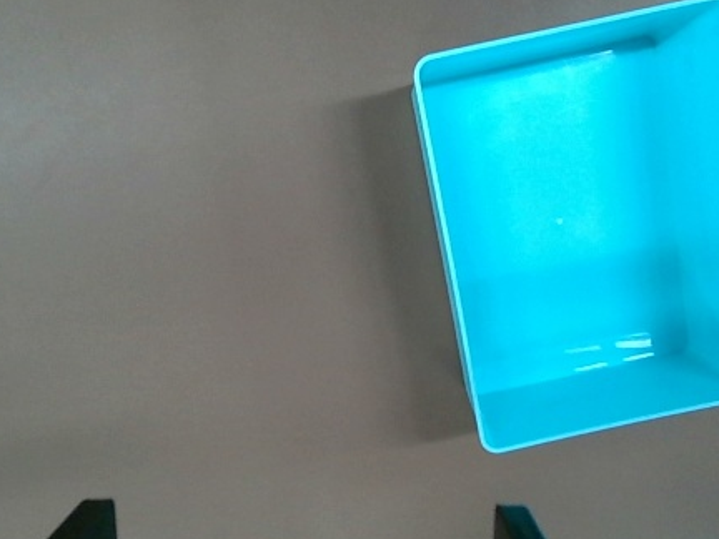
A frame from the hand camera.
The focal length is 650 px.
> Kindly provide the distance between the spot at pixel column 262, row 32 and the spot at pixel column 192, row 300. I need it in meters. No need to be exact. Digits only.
0.25
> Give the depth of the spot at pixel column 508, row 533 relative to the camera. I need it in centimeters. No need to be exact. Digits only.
13
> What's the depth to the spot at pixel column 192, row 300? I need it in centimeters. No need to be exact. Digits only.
60
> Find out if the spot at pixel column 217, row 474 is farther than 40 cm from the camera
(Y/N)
Y
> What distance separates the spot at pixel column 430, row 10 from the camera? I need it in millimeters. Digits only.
566
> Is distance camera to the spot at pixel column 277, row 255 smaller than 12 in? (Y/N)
N
